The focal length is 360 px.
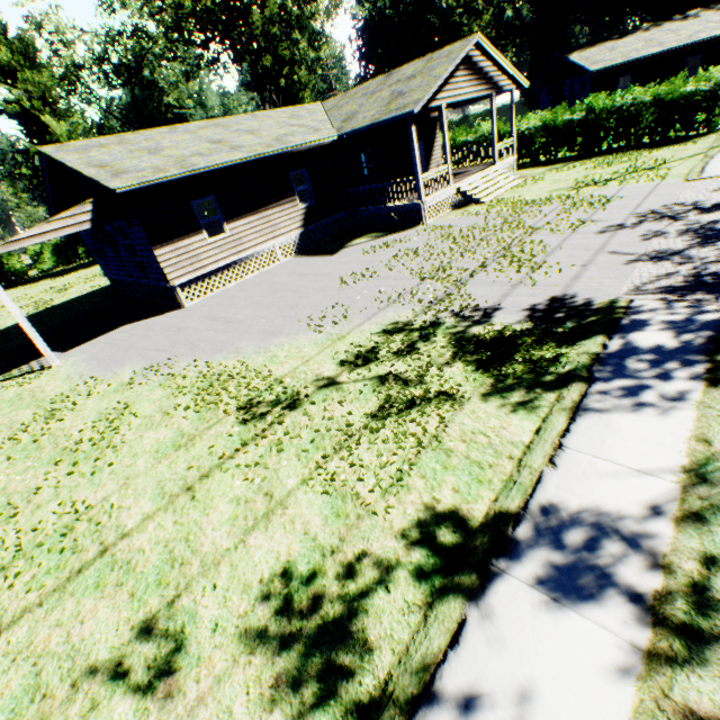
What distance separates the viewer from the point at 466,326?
771 centimetres

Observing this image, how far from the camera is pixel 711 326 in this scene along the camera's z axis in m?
5.63

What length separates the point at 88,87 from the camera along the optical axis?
154 feet

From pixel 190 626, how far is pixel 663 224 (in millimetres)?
13512

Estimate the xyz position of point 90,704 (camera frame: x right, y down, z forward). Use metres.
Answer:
(-2.51, 3.21, 3.36)

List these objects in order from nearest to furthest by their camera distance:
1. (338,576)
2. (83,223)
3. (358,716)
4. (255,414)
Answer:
(358,716)
(338,576)
(255,414)
(83,223)

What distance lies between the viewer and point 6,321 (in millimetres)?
22000

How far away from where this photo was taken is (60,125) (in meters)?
32.4

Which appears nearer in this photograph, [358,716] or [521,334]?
[358,716]

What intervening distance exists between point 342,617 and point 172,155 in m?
16.2

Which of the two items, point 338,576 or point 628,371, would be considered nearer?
point 338,576

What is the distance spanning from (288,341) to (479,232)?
341 inches

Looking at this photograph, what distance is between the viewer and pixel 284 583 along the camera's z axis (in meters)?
3.90

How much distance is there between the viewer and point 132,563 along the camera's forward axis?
15.1 feet

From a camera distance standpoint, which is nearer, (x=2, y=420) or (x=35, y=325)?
(x=2, y=420)

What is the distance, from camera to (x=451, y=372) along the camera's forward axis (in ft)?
21.1

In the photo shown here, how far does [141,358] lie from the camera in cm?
1085

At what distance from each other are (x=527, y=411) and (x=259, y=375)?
17.9 feet

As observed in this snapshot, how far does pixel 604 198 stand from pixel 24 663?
18.4 m

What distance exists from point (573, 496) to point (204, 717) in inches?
158

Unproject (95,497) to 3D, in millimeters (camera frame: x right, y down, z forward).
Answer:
(-4315, 2245, 5863)

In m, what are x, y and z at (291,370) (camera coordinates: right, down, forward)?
(-1.50, 0.24, 7.92)

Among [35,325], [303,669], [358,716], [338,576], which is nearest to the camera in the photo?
[358,716]
